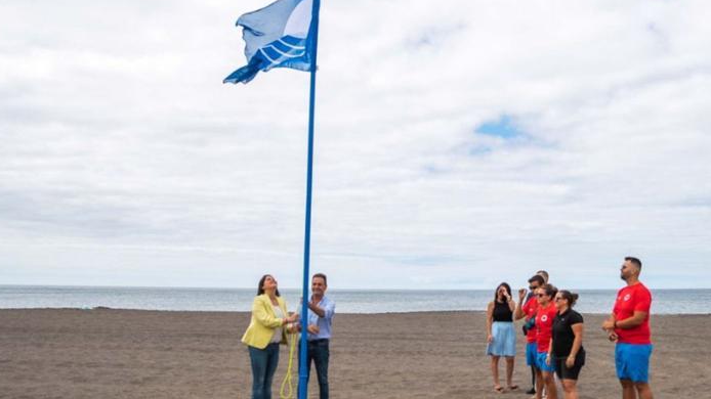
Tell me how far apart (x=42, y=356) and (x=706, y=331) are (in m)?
21.7

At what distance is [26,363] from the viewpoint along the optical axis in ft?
50.9

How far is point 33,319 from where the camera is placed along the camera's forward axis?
2935cm

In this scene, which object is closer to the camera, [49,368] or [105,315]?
[49,368]

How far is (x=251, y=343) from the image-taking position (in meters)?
8.59

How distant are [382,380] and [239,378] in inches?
112

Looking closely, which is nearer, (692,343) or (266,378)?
(266,378)

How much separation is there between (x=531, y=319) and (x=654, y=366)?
664cm

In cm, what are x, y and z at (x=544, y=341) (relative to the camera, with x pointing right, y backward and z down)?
(253, -927, 190)

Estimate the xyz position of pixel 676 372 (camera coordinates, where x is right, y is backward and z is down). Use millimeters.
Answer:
(6602, -14127, 3568)

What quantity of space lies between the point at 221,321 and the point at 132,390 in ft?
62.7

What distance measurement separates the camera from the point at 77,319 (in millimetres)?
29354

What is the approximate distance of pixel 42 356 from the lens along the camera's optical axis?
55.2ft

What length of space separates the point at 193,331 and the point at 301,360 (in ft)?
57.5

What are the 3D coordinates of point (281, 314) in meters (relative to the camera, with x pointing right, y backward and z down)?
(-0.94, -8.85, 1.46)

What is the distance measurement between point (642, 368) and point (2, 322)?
26134mm

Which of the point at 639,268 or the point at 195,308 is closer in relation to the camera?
the point at 639,268

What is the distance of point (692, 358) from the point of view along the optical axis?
16.6 m

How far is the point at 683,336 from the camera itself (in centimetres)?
2319

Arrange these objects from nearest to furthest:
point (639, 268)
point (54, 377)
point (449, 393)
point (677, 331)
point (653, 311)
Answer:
1. point (639, 268)
2. point (449, 393)
3. point (54, 377)
4. point (677, 331)
5. point (653, 311)

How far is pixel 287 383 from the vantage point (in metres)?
13.3

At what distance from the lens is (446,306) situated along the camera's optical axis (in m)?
73.1

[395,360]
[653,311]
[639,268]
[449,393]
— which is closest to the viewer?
[639,268]
